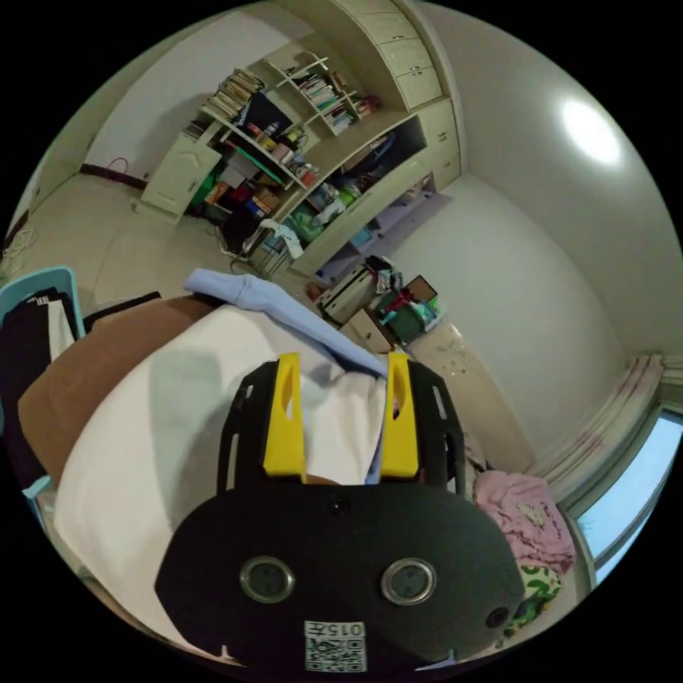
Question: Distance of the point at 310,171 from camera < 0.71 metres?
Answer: No

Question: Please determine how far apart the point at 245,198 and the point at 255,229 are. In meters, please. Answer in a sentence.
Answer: From the point at 245,198 to the point at 255,229 it is 0.43 metres.

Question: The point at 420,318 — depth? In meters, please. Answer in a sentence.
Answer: The picture puts the point at 420,318 at a depth of 2.02 metres.

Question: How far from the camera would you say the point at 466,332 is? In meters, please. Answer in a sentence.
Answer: Seen from the camera, the point at 466,332 lies at a depth of 2.10 metres.

